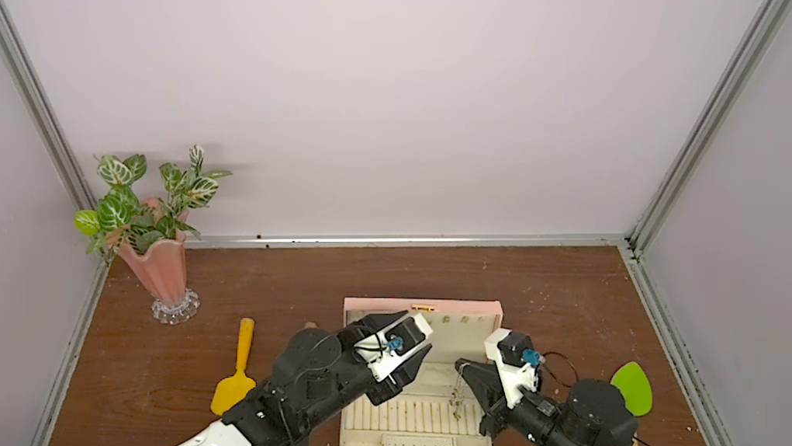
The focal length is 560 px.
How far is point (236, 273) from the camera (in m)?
1.20
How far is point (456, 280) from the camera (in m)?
1.20
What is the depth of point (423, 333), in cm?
62.0
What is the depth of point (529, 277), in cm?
118.1
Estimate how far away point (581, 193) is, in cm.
116.8
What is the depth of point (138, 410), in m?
0.99
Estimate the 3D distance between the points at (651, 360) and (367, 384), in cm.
67.1
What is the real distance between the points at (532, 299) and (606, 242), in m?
0.27
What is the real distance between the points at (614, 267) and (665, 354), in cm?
22.0
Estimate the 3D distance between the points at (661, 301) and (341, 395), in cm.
88.2
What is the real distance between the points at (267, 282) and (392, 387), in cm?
57.7
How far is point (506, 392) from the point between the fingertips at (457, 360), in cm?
10.4
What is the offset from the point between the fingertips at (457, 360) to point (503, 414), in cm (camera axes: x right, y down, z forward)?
3.7, 5.4, -8.6
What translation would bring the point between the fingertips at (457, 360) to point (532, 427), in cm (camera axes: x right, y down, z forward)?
7.0, 6.8, -9.5
